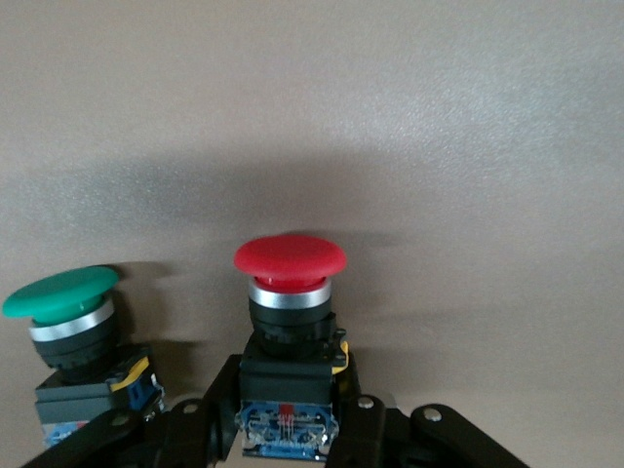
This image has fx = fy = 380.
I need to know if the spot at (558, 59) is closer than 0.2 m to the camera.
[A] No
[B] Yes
[B]
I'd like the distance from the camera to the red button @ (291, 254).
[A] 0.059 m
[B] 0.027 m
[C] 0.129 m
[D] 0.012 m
[C]
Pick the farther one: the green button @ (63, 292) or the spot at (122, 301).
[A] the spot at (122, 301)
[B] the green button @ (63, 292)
[A]
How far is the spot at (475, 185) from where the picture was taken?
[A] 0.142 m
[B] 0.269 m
[A]
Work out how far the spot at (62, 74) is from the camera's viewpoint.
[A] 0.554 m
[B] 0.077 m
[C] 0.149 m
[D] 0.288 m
[C]
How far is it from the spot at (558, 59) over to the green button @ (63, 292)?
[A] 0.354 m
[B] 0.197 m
[B]
